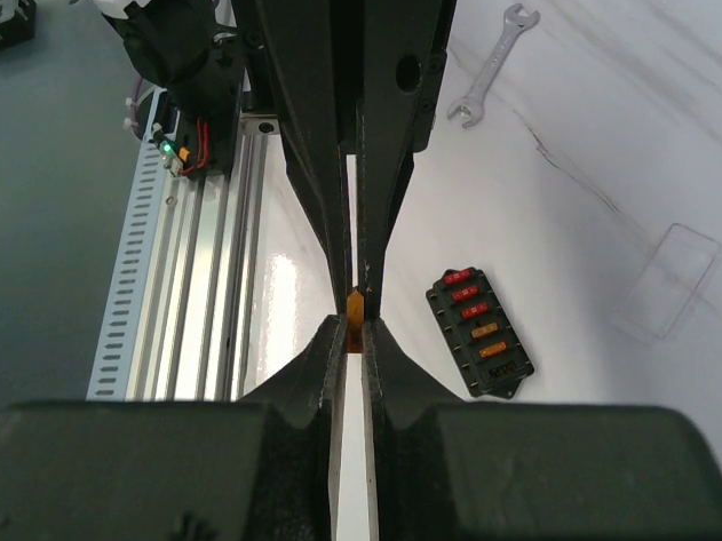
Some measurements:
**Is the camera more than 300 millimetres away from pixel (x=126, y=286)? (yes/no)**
yes

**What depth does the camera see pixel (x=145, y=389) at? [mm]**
Depth: 402 millimetres.

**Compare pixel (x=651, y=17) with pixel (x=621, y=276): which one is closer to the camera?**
The nearer one is pixel (x=621, y=276).

